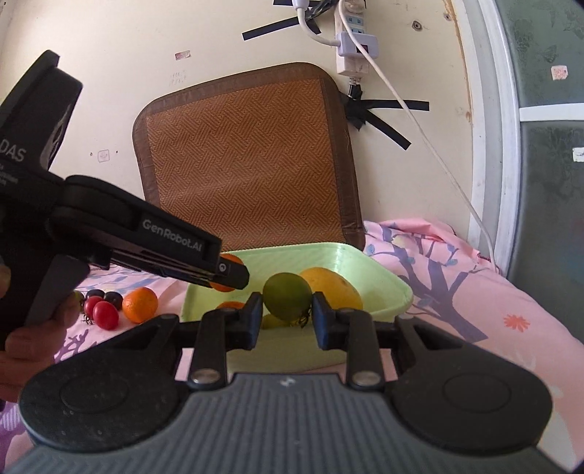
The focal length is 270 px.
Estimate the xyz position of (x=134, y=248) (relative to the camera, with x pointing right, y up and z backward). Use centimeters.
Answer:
(-6.4, -0.6, -10.3)

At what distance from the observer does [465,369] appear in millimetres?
51

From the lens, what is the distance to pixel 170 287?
32.9cm

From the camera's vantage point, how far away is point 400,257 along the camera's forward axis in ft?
1.205

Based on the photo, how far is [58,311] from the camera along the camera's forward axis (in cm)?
9.8

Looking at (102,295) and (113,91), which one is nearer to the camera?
(102,295)

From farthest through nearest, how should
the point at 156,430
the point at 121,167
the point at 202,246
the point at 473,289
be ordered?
the point at 121,167, the point at 473,289, the point at 202,246, the point at 156,430

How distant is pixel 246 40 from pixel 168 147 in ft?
0.807

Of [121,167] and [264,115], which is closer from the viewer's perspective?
[264,115]

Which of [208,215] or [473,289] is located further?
[208,215]

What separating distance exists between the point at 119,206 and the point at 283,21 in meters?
0.484

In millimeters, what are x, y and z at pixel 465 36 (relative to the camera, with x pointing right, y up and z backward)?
(363, 399, -345)

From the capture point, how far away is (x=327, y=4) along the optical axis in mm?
337

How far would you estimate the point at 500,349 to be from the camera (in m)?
0.163

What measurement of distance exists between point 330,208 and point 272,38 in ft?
1.075

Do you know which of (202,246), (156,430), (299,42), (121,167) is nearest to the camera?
(156,430)

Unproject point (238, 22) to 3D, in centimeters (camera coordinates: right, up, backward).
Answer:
(-8.6, 39.4, -38.9)

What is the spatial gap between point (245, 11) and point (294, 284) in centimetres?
51.3

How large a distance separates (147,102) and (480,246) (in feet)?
2.321

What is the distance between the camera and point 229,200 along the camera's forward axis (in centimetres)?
45.7

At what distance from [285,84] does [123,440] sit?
471mm

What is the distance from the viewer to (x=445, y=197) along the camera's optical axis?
45.9cm

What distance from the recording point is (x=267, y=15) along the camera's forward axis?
0.383m
